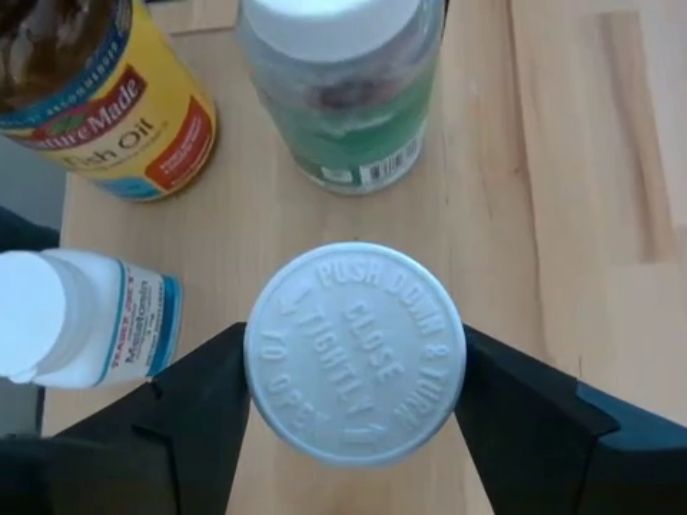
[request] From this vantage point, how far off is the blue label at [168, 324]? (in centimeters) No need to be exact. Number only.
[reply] 20
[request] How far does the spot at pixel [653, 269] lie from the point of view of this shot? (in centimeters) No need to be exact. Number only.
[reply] 34
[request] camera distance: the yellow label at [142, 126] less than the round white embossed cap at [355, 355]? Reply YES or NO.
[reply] NO
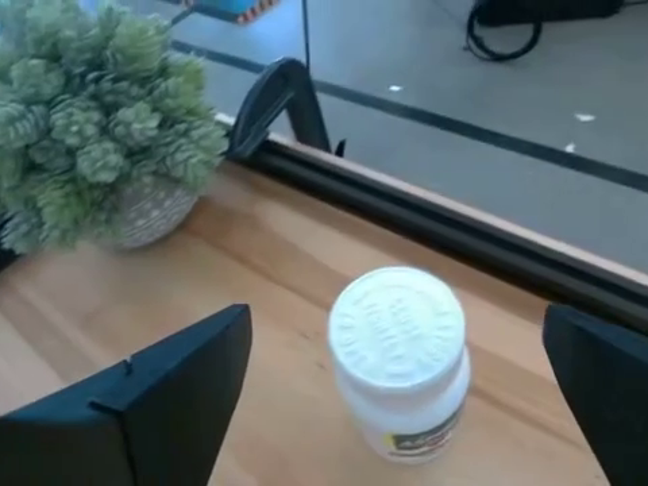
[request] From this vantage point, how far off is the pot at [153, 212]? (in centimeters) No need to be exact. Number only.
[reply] 28
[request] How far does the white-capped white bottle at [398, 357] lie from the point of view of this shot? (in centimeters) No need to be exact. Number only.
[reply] 13
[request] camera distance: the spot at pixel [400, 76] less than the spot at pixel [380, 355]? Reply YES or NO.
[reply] NO
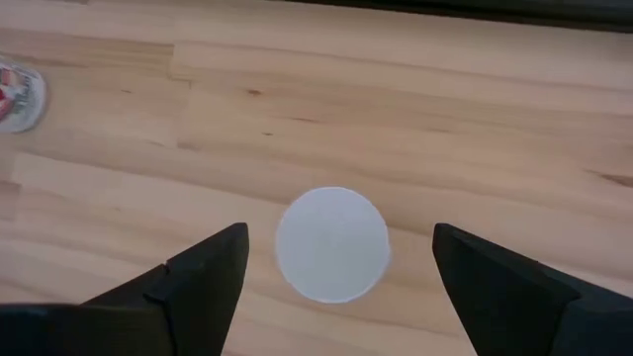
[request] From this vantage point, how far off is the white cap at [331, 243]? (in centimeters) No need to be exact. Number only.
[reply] 13
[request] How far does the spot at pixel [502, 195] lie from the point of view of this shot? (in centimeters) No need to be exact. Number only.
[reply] 18
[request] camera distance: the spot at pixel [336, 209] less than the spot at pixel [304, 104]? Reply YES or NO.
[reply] YES
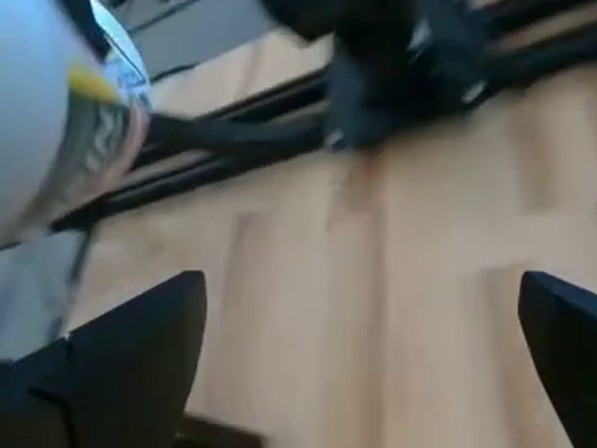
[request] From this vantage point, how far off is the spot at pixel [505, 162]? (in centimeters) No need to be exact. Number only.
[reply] 33
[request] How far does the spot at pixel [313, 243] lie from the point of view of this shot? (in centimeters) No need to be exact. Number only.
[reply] 40
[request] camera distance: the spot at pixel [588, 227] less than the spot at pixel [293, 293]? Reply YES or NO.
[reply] YES
